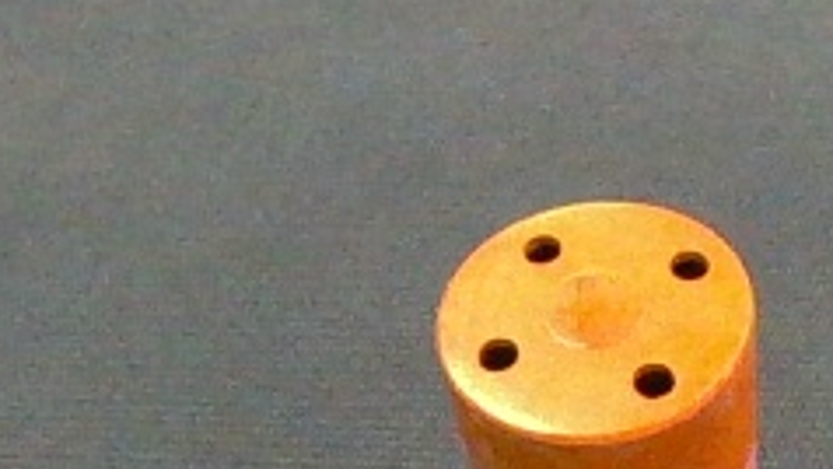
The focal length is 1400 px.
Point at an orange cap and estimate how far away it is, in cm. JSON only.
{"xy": [596, 323], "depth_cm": 19.8}
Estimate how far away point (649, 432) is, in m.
0.186
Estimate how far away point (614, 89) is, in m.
0.360
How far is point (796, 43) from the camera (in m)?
0.365
